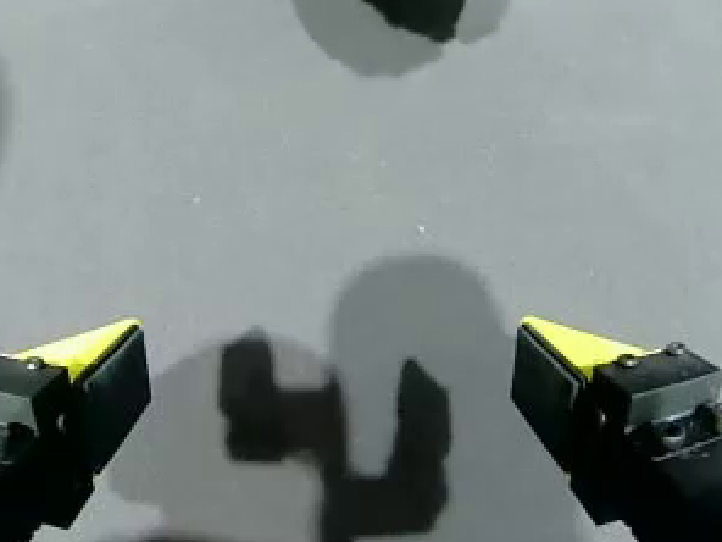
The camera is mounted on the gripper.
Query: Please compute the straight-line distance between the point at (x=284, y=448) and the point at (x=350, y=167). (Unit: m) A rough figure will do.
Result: approx 0.12 m
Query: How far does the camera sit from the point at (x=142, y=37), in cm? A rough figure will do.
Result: Maybe 23 cm.
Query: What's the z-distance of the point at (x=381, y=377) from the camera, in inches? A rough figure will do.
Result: It's 8 in away.
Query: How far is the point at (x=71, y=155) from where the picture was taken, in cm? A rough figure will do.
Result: Roughly 22 cm from the viewpoint.
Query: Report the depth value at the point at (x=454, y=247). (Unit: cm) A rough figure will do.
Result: I'd estimate 22 cm.
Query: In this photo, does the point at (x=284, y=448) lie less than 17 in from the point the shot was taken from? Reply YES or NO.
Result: YES
